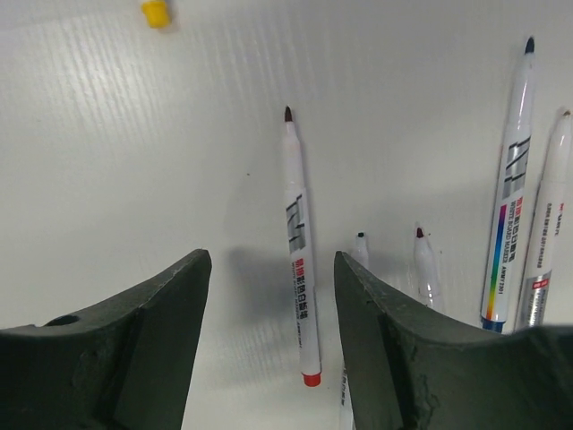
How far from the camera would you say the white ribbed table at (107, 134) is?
About 6.2 in
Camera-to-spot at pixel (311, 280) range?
About 6.6 in
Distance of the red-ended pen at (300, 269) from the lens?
About 6.5 in
